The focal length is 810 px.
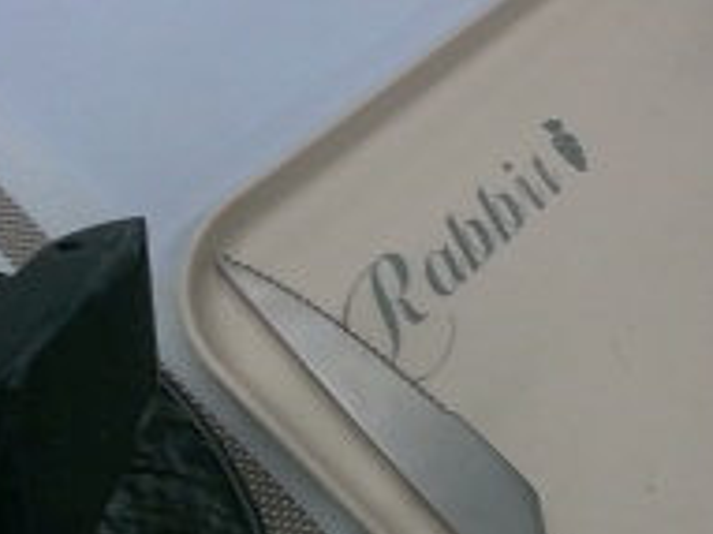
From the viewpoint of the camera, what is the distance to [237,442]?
195 millimetres

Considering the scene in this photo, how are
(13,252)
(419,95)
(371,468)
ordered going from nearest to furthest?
(371,468) → (13,252) → (419,95)

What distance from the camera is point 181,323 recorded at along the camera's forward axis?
0.685ft

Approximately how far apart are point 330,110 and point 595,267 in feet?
0.304

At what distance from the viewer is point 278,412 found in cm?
19.7

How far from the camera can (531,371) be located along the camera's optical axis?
0.208 metres

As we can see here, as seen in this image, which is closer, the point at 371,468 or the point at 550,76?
the point at 371,468

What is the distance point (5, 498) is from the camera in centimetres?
6.9

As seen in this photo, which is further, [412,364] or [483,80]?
[483,80]

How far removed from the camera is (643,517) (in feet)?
0.631

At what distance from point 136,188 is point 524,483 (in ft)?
0.429

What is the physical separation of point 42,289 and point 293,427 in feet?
0.394

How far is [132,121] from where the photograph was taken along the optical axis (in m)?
0.242

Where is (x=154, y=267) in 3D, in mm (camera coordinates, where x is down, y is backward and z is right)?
(0, -219, -54)

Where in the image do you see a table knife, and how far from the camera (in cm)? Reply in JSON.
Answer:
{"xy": [416, 446], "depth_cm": 19.5}

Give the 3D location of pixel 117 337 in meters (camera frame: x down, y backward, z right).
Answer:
(0.007, -0.087, -0.025)

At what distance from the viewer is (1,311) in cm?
7.8
